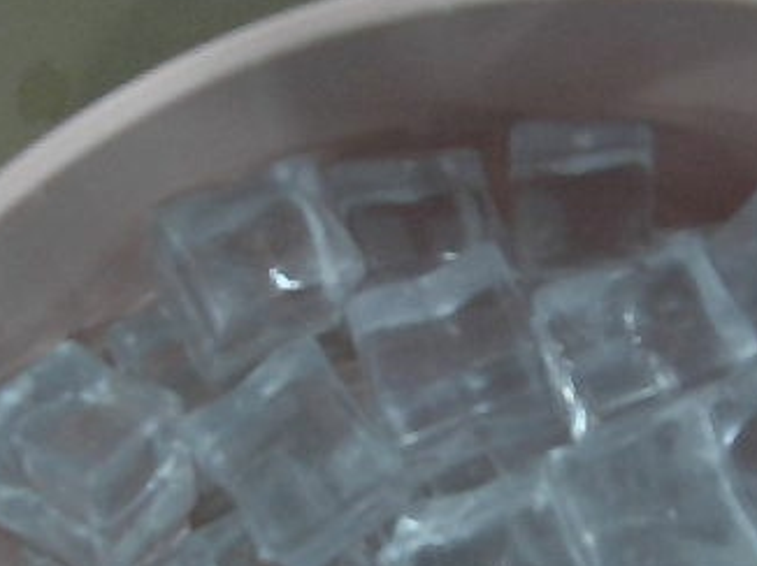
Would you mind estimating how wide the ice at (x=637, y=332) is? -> About 2.6 cm
